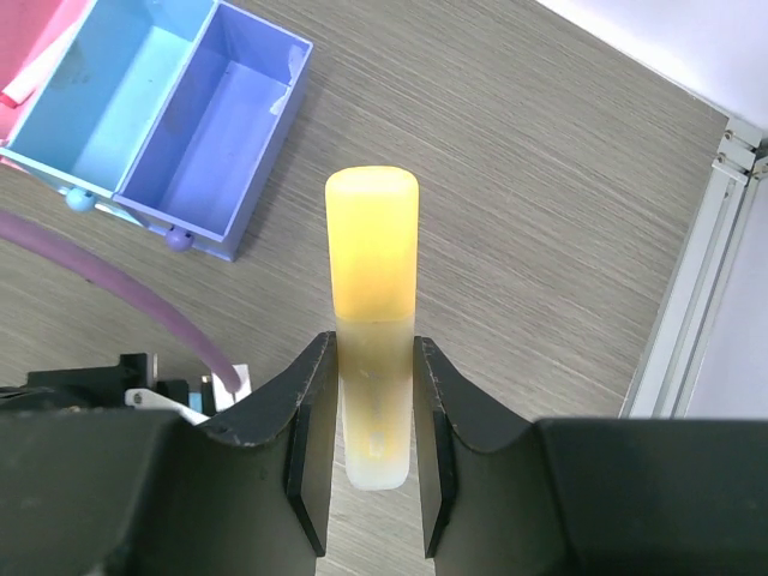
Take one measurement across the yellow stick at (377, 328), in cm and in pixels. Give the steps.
Real size ~ 2.2 cm
Edges: (336, 328), (413, 328)
Size in the image = 413 - 336 = 77 px
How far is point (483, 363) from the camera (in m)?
0.404
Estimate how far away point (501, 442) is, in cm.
3.9
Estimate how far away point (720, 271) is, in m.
0.484
